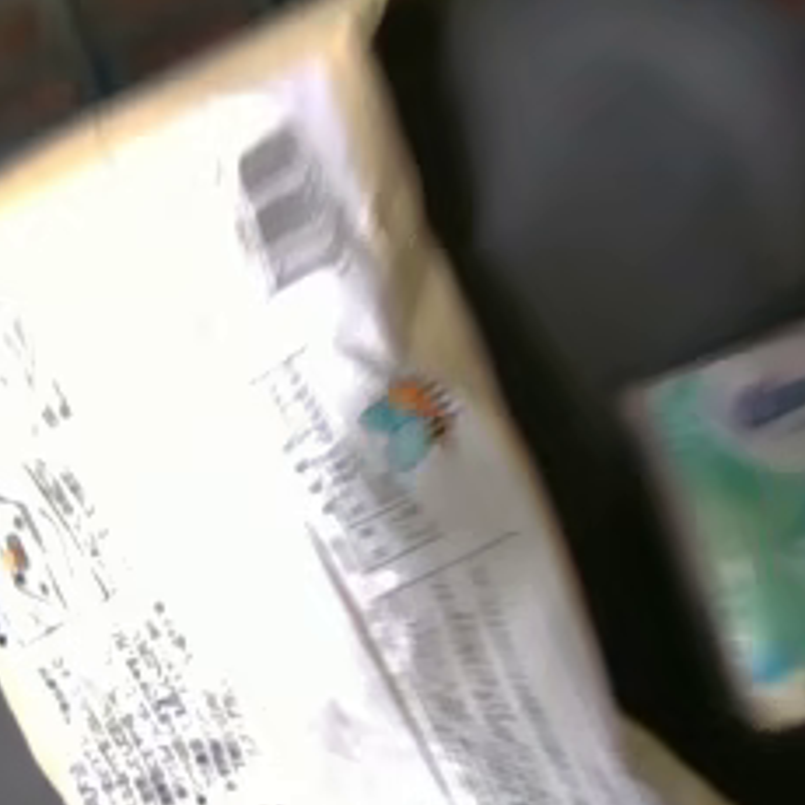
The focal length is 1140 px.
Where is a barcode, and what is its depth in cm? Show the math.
Pixel: (285, 187)
Opposite edges: (263, 140), (316, 269)
Size in the image = sqrt((316 - 263)^2 + (269 - 140)^2) = 139 px
Real size: about 2.4 cm
Distance = focal length * real size / size in the image = 1140 * 2.4 / 139 = 19.7 cm
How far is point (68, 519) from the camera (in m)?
0.21
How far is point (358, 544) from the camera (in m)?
0.20
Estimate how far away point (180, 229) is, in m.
0.20
